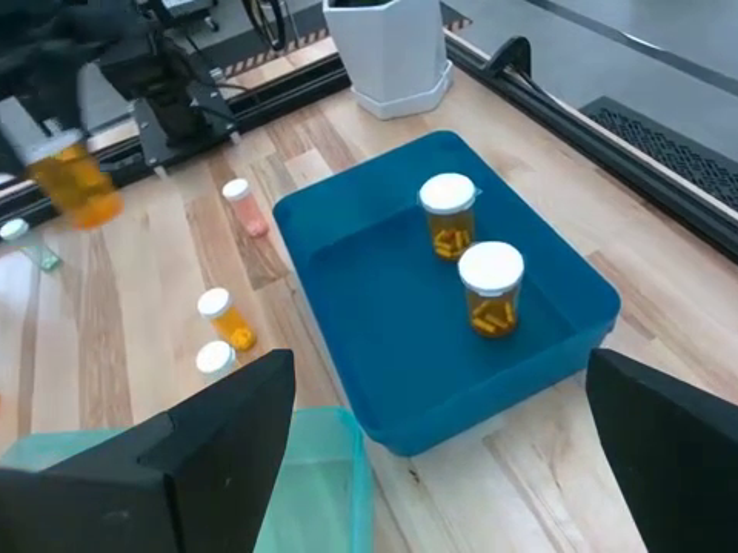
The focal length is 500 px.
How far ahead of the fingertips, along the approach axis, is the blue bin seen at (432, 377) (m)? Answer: I'd say 0.242 m.
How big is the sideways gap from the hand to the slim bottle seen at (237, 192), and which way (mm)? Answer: It comes to 165 mm to the left.
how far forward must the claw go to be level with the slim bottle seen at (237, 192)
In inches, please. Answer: Around 16.0 in forward.
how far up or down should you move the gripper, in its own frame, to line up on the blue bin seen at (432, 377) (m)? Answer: Go 0.148 m down.
